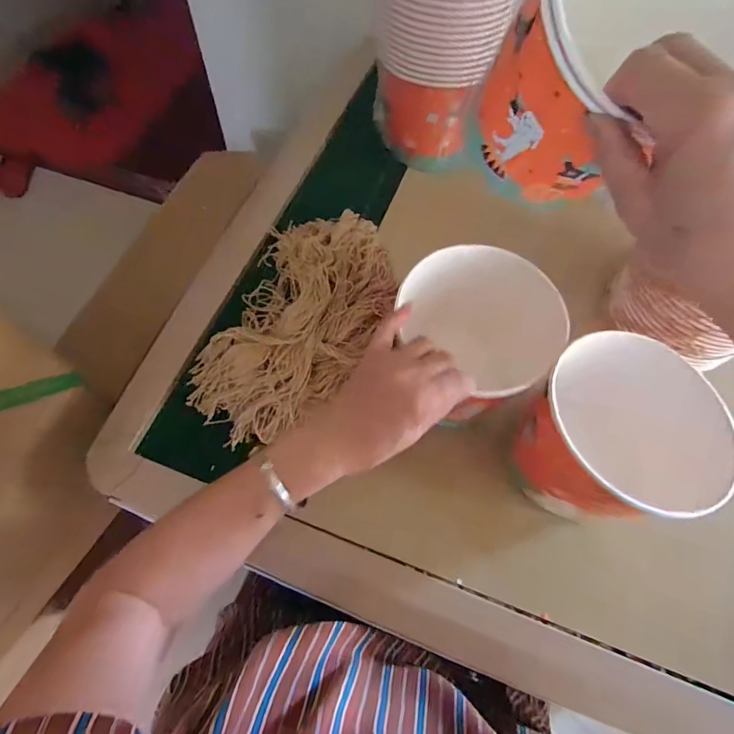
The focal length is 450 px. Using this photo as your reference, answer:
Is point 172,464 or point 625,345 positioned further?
point 172,464

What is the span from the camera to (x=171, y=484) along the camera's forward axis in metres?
0.498

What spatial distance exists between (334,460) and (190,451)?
0.226m

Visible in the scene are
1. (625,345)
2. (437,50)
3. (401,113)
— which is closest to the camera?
(625,345)

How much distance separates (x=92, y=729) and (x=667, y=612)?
48.9 centimetres

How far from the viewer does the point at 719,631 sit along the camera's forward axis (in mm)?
406

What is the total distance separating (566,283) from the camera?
61.4 centimetres

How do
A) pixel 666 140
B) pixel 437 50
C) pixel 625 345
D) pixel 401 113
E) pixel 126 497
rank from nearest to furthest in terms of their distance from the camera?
pixel 666 140, pixel 625 345, pixel 126 497, pixel 437 50, pixel 401 113

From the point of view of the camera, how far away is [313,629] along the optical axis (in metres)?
0.402

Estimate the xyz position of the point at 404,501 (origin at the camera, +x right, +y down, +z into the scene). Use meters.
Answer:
(0.041, 0.146, 0.486)

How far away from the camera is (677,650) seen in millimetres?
428

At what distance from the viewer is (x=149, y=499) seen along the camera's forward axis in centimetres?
48.3

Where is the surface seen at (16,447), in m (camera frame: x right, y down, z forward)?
(-0.392, 0.090, 0.499)

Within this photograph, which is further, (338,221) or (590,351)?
(338,221)

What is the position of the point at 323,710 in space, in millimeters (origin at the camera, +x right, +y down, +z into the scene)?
(-29, 232, 300)

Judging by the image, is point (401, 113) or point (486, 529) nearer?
point (486, 529)

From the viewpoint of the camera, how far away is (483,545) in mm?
492

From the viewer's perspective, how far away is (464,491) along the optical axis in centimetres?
49.4

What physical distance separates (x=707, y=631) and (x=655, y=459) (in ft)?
0.561

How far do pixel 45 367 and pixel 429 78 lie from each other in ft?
1.928

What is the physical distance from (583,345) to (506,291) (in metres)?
0.089

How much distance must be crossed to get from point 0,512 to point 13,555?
8.4cm

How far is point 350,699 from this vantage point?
342mm
